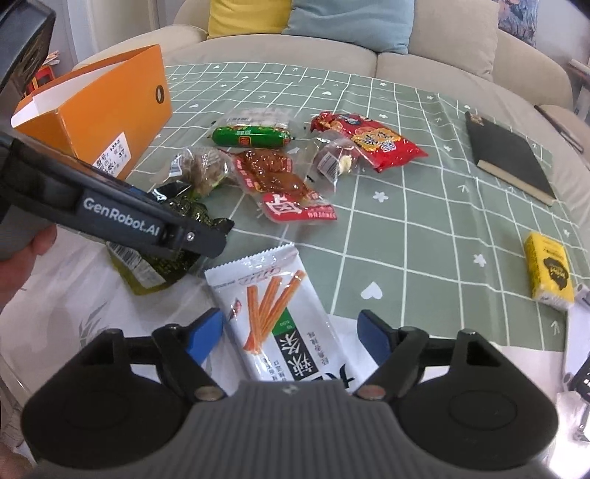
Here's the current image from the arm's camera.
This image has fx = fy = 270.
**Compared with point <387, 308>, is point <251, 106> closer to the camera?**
no

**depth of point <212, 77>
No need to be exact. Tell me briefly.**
It's 0.47 m away.

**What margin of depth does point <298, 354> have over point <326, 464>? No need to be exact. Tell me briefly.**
0.10 m, approximately.

